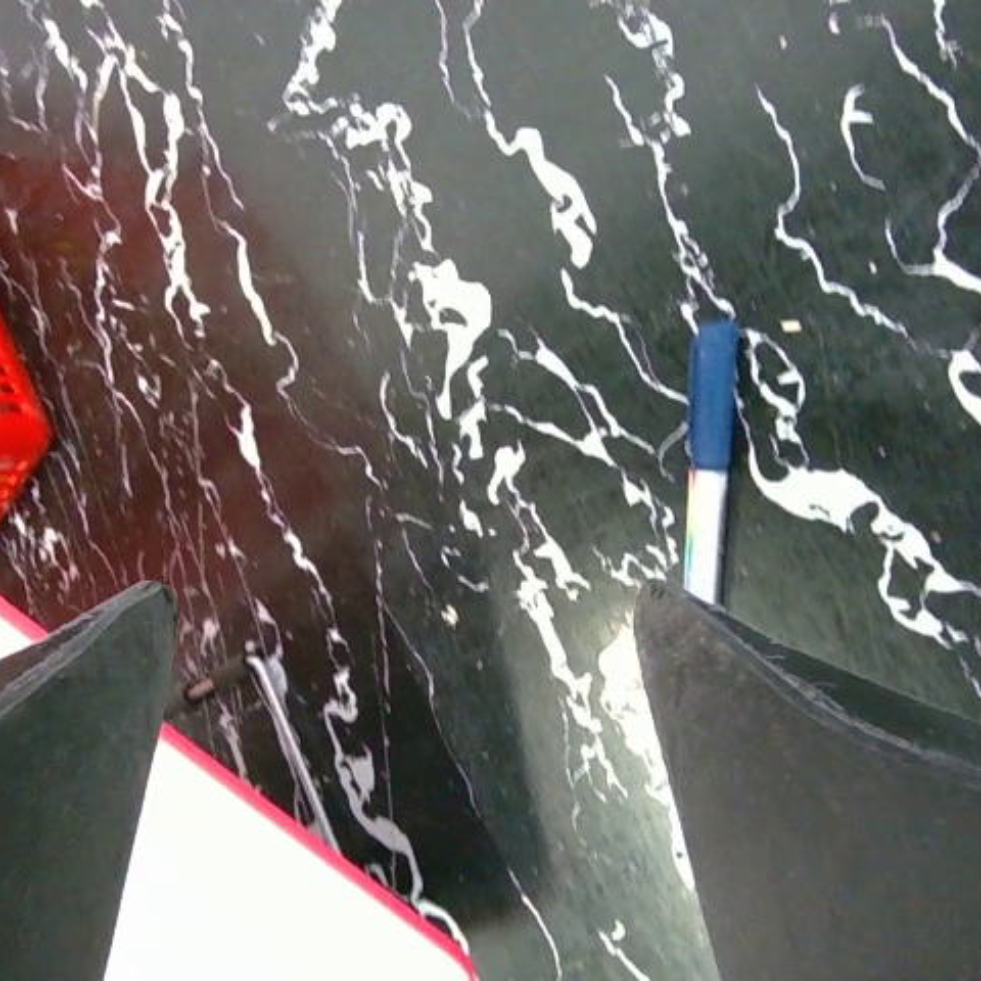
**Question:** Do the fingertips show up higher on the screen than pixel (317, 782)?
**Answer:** Yes.

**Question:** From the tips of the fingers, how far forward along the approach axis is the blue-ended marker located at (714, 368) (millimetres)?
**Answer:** 99 mm.

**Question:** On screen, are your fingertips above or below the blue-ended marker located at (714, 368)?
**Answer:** Below.

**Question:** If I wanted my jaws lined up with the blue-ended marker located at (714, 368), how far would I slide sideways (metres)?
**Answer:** Right: 0.090 m.

